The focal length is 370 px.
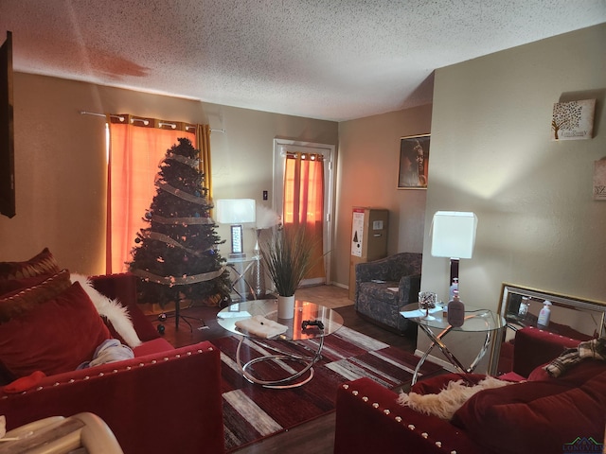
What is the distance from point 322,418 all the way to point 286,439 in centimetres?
31

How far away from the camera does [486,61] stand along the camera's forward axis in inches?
109

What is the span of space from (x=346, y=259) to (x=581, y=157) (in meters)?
3.75

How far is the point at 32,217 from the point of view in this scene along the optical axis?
12.2ft

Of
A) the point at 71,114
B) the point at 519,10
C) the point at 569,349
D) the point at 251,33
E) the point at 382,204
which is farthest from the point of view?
the point at 382,204

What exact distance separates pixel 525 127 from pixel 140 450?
296 cm

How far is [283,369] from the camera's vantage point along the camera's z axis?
119 inches

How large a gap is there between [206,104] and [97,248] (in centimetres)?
216

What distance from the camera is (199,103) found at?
4609mm

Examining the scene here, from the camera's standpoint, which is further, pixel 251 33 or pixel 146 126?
pixel 146 126

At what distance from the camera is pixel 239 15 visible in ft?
7.56

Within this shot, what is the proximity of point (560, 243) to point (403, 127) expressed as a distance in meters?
2.74

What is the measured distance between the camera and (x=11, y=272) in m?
2.04

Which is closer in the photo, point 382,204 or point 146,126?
point 146,126

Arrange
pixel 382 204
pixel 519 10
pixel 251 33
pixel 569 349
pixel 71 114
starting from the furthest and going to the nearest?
pixel 382 204 > pixel 71 114 > pixel 251 33 > pixel 519 10 > pixel 569 349

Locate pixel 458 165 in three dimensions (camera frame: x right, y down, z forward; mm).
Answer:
(1264, -503, 2994)

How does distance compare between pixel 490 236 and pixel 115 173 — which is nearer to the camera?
pixel 490 236

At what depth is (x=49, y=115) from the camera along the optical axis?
147 inches

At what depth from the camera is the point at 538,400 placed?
103cm

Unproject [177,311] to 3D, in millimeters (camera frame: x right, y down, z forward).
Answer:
(-1336, 902, 3930)

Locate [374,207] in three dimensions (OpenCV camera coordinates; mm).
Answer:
(1017, -276, 5250)

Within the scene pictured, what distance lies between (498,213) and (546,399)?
198 cm

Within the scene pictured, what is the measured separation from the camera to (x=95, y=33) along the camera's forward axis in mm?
2627
